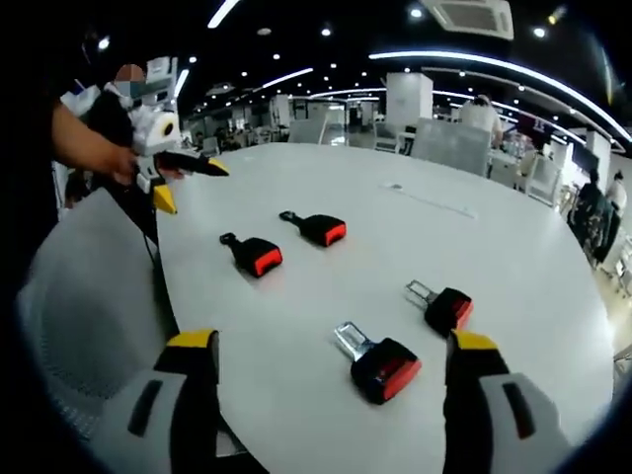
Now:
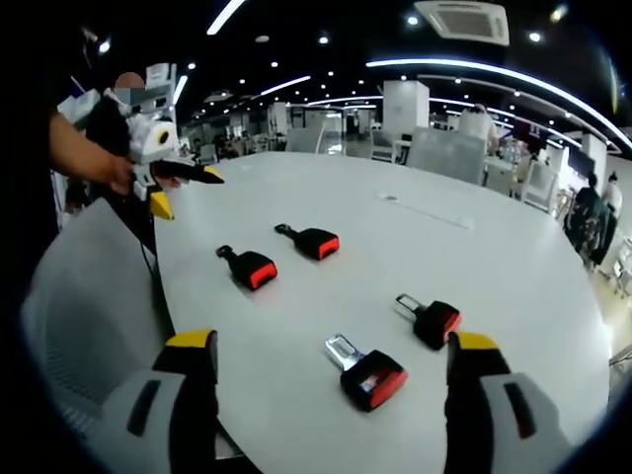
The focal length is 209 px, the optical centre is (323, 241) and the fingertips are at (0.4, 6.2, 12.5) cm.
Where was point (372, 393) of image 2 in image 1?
[385, 384]
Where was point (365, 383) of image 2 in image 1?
[377, 373]
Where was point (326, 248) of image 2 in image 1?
[333, 234]
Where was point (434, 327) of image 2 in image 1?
[445, 315]
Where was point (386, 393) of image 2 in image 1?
[399, 384]
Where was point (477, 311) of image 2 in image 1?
[487, 300]
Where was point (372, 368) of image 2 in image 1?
[384, 358]
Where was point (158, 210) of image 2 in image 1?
[161, 204]
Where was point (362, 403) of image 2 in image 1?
[374, 395]
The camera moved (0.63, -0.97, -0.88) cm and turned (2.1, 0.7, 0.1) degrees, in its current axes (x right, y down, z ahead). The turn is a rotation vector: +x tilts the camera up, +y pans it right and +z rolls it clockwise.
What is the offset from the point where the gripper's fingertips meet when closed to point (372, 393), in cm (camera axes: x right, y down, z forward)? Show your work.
Match in image 1: (385, 384)
Lens distortion: too large to triangulate
Depth: about 13.5 cm
Right of the camera: about 4.1 cm
Down from the camera: about 12.5 cm
Offset = (right, down, depth) - fingertips = (4.1, 12.5, 13.5) - (0.4, 6.2, 12.5) = (3.7, 6.3, 1.0) cm
Between the fingers? no
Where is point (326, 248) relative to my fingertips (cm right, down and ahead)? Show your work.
Match in image 1: (333, 234)
Lens distortion: small
Without the rotation = (333, 234) rotated by (-2.1, -0.7, -0.1) degrees = (330, 242)
Parallax in y = 242 - 248 = -6 px, too small to triangulate
Depth: about 33.5 cm
Right of the camera = (x - centre x) * depth / focal length = (326 - 323) * 33.5 / 209 = 0.5 cm
Down from the camera = (y - centre y) * depth / focal length = (248 - 241) * 33.5 / 209 = 1.1 cm
Offset = (right, down, depth) - fingertips = (0.5, 1.1, 33.5) - (0.4, 6.2, 12.5) = (0.1, -5.1, 21.0) cm
Between the fingers? no
